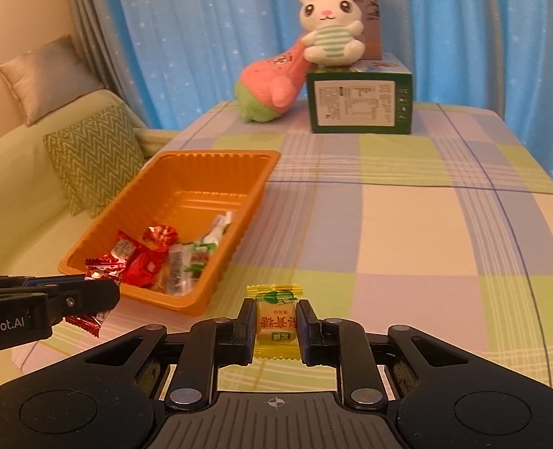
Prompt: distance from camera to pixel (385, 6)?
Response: 60.3 cm

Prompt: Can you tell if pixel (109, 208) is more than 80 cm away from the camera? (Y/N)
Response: N

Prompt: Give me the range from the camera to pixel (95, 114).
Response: 114.1 cm

